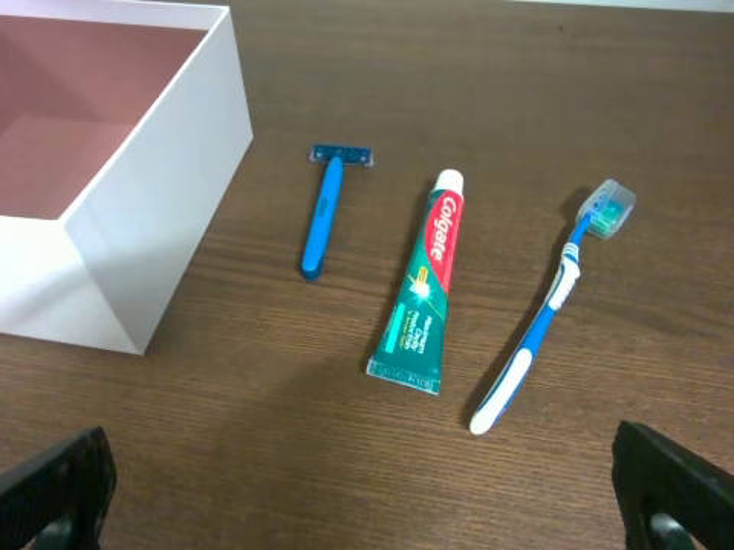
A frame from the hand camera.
Report the depth value at the blue razor at (321, 207). Reply in plain English.

Estimated at 297 millimeters.

Which of pixel (182, 452) and the toothpaste tube at (424, 283) is the camera farther from? Reply in plain English.

The toothpaste tube at (424, 283) is further.

Does the toothbrush at (548, 312) sit beyond the 600 millimeters mark from the camera?

No.

Along the viewing direction, how far away is pixel (254, 168)? Reply in plain English.

About 341 millimeters.

Please report the distance between the lens and pixel (78, 385). Reply in plain English.

233 millimeters or so.

What's the distance to pixel (413, 239) from the camera position? Reply in plain English.

I'd say 300 millimeters.

